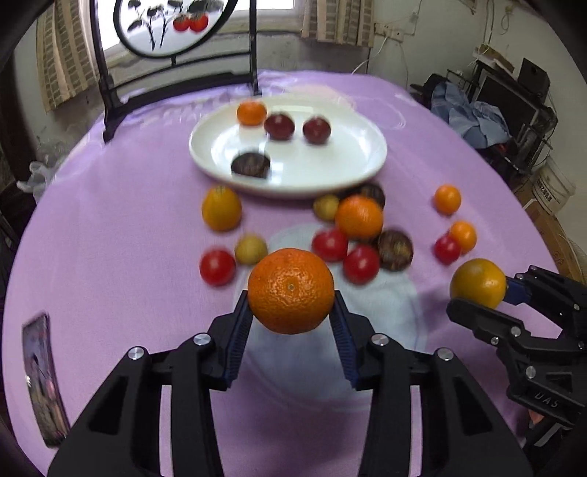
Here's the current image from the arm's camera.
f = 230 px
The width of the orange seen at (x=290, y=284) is 4.2 centimeters.
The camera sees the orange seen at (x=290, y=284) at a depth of 10.0 centimeters.
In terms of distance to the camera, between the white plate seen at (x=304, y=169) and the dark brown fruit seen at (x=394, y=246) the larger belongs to the white plate.
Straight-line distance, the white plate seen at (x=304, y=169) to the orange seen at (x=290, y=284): 18.7 centimeters.
